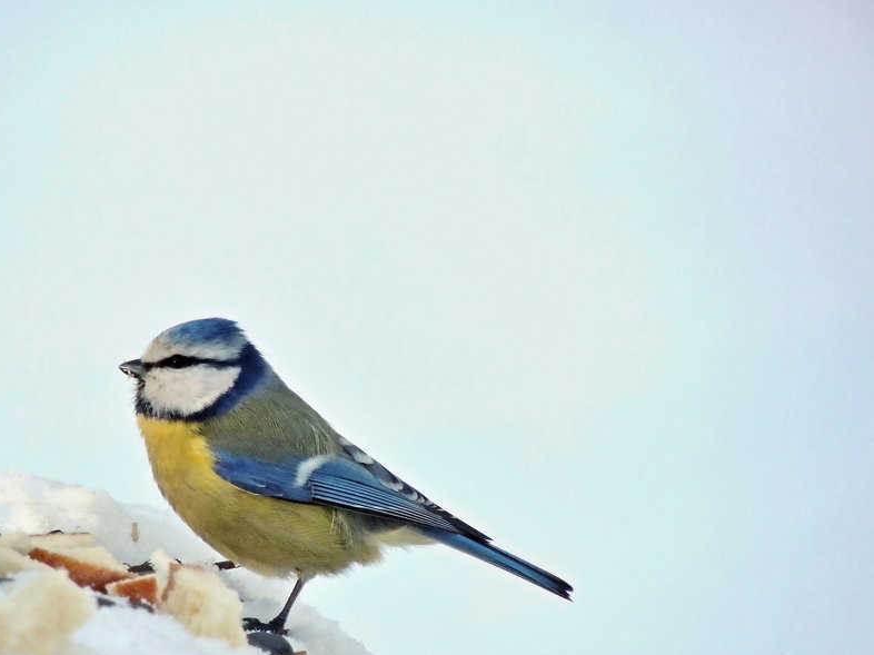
Please tell me how long the bird is. -> about 4.4 in
Camera-to-bird range? -> about 16.8 in
